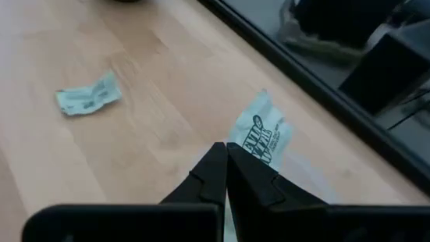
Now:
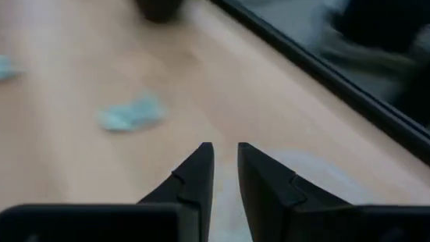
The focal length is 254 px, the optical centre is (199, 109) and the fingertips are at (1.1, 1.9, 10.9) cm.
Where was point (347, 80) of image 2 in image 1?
[308, 71]
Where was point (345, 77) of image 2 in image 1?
[305, 67]
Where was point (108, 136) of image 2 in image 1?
[62, 119]
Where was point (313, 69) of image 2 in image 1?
[276, 58]
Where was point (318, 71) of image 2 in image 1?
[282, 60]
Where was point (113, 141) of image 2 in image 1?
[68, 125]
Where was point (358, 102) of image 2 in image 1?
[317, 92]
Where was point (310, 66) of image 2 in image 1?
[274, 55]
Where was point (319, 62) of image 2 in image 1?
[282, 51]
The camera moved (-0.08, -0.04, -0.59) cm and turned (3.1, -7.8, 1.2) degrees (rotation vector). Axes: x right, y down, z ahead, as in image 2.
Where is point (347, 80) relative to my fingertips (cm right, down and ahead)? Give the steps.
Same point in image 1: (308, 71)
Lens distortion: small
With the camera's turn undone = (308, 71) rotated by (-3.1, 7.8, -1.2) degrees = (350, 80)
Disparity in x = 350 - 347 = 3 px, too small to triangulate
Depth ≈ 29.8 cm
Right of the camera ≈ 17.6 cm
Down from the camera ≈ -3.4 cm
Offset = (right, down, depth) - fingertips = (17.6, -3.4, 29.8) - (1.1, 1.9, 10.9) = (16.5, -5.3, 18.9) cm
Would the fingertips close on that exact spot? no
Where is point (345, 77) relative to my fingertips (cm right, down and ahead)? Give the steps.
Same point in image 1: (305, 67)
Lens distortion: small
With the camera's turn undone = (305, 67) rotated by (-3.1, 7.8, -1.2) degrees = (346, 76)
Disparity in x = 346 - 345 = 1 px, too small to triangulate
Depth ≈ 30.1 cm
Right of the camera ≈ 17.5 cm
Down from the camera ≈ -3.8 cm
Offset = (right, down, depth) - fingertips = (17.5, -3.8, 30.1) - (1.1, 1.9, 10.9) = (16.4, -5.7, 19.2) cm
Would the fingertips close on that exact spot? no
